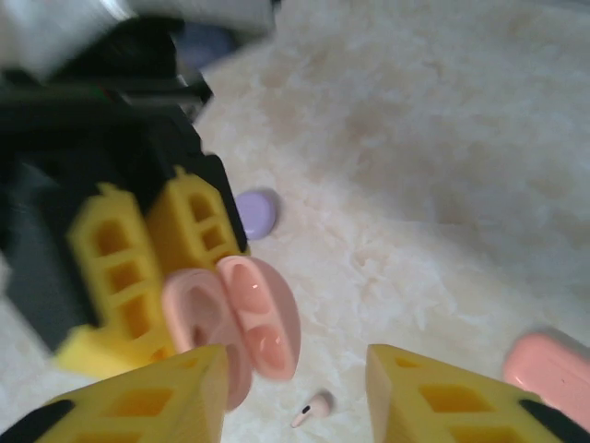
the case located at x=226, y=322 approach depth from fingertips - 2.4 cm
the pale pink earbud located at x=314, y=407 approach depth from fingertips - 11.9 cm
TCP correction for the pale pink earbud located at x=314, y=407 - right 1.5 cm and down 17.2 cm
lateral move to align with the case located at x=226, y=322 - left 2.3 cm
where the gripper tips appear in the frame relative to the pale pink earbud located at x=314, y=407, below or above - above
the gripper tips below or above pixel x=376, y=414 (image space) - above
